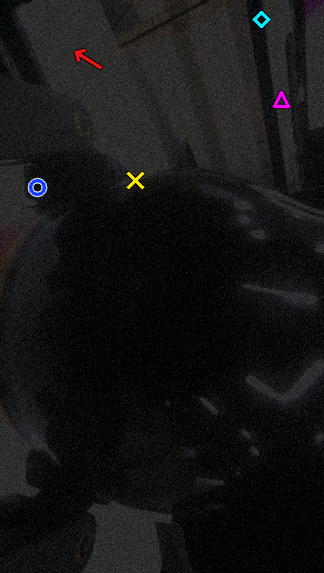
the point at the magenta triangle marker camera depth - 105.2 cm
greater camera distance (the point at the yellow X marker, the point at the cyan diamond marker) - The point at the cyan diamond marker
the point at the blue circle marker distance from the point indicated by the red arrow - 30.0 cm
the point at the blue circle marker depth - 7.9 cm
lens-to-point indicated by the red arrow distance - 29.0 cm
